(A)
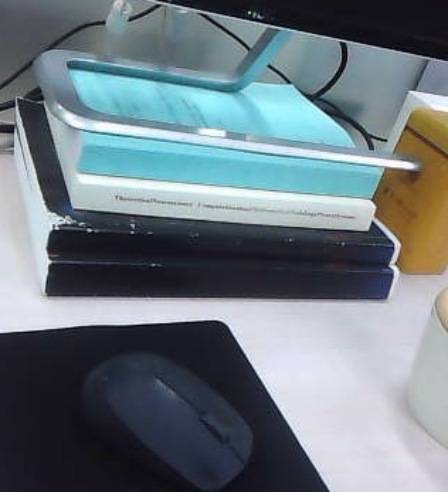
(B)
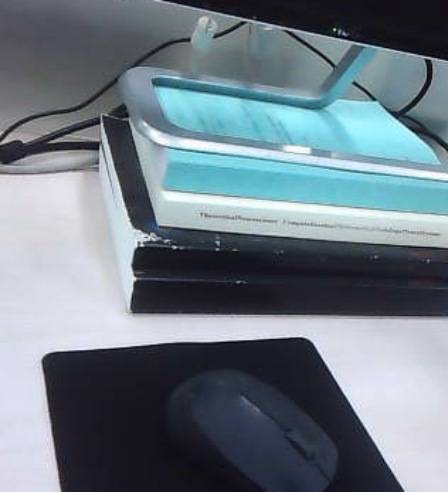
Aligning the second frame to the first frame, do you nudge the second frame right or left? left
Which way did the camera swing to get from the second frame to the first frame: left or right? right
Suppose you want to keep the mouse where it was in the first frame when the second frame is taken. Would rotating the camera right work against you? no
